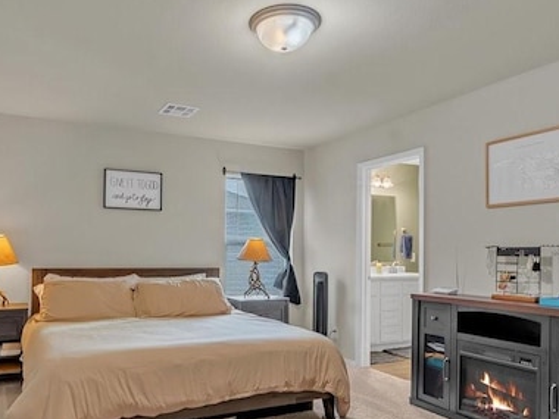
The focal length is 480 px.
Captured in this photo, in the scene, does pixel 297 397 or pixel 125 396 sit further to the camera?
pixel 297 397

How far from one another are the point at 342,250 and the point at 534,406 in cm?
259

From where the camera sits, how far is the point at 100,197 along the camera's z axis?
4.85 m

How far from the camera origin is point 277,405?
129 inches

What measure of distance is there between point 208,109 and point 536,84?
2.56 meters

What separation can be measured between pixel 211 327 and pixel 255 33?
83.4 inches

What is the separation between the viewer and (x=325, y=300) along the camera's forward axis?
5.47 m

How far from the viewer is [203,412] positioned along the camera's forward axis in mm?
3004

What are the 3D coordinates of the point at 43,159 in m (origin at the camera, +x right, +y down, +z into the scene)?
(-2.35, -0.50, 4.59)

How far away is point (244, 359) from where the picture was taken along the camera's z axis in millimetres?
3071

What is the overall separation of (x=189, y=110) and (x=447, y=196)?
7.88ft

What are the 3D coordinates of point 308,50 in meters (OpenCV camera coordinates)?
(0.17, -1.02, 3.20)

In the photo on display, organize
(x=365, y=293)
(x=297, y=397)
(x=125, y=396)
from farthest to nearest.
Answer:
(x=365, y=293), (x=297, y=397), (x=125, y=396)

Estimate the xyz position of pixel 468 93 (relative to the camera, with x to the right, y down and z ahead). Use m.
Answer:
(1.50, -0.93, 4.14)

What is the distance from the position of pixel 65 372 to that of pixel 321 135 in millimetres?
3795

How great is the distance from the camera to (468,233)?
408 centimetres

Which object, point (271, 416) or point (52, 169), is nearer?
point (271, 416)

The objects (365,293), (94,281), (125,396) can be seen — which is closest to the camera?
(125,396)

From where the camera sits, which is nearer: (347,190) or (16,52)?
(16,52)

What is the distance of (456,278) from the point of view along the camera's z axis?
163 inches

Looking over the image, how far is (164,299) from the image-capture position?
4115 millimetres

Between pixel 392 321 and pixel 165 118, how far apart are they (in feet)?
11.8

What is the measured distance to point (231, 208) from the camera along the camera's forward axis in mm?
5761
